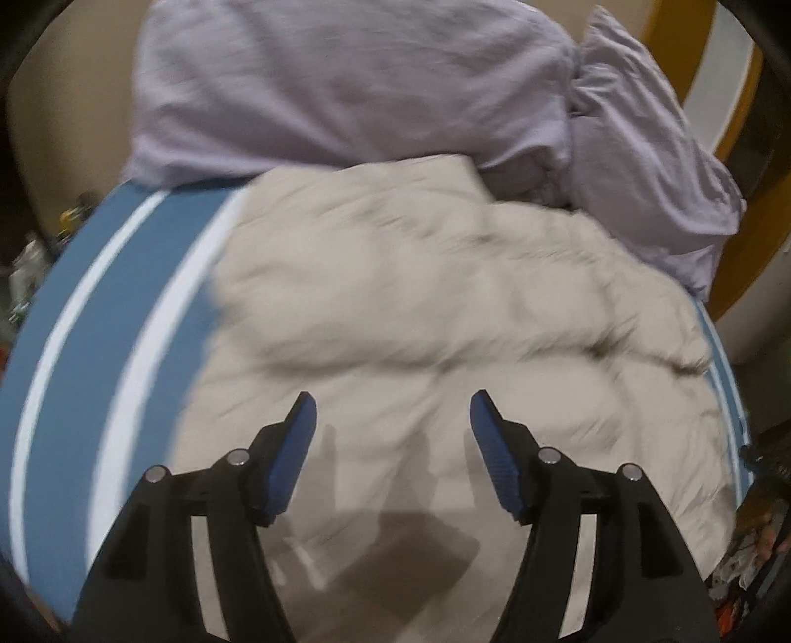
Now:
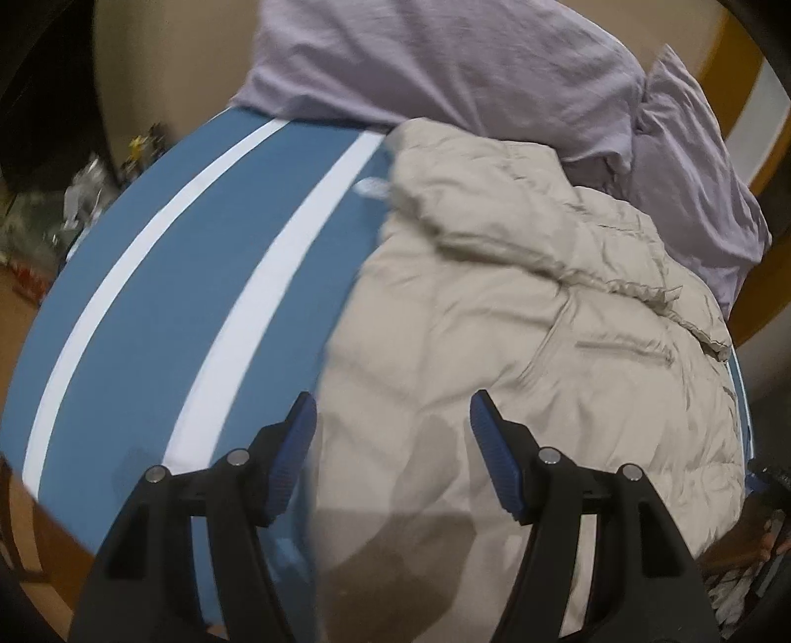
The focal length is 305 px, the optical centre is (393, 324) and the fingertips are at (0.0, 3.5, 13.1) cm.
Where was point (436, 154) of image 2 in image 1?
[273, 222]
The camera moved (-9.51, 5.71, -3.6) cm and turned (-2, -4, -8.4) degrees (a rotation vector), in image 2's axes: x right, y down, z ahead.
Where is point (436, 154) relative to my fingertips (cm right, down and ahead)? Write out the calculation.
Match in image 1: (273, 222)
Lens distortion: too large to triangulate
Depth ≈ 22.6 cm
Right of the camera ≈ 3.6 cm
Down from the camera ≈ -14.3 cm
Offset = (right, down, depth) - fingertips = (3.6, -14.3, 22.6) - (0.0, 3.5, 13.1) = (3.6, -17.8, 9.5) cm
Would the fingertips close on that exact spot? no
